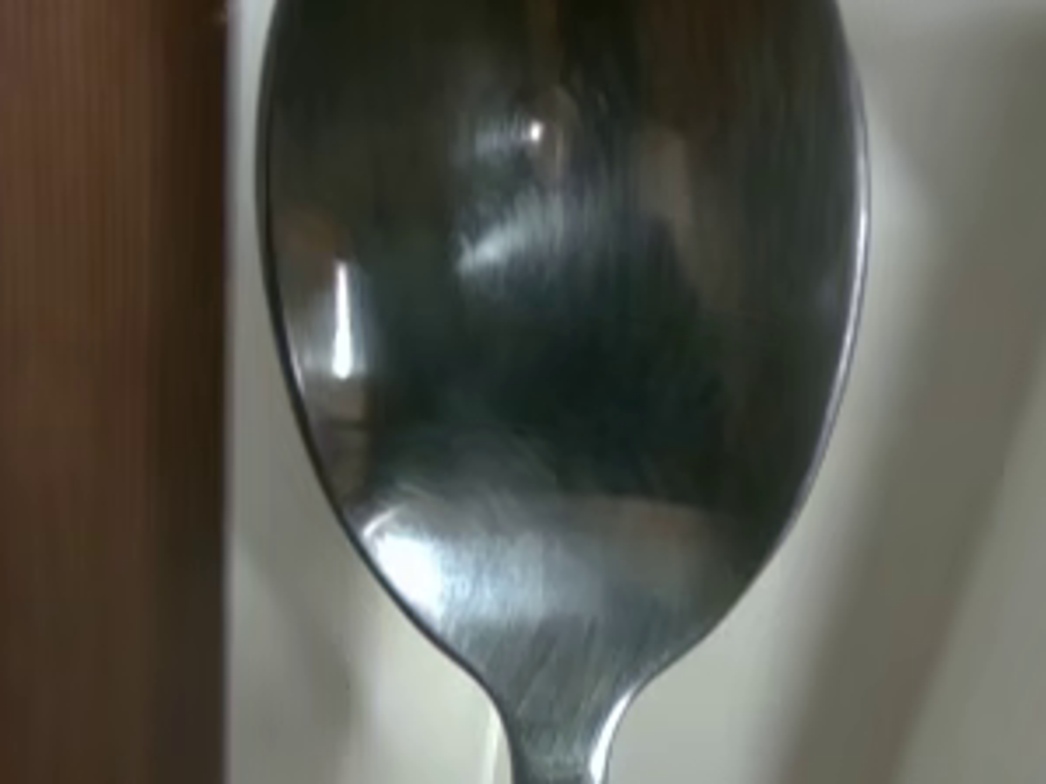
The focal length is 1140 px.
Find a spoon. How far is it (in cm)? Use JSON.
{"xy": [568, 152], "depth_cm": 8.4}
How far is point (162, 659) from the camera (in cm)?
23.7
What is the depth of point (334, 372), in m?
0.086
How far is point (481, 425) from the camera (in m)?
0.087
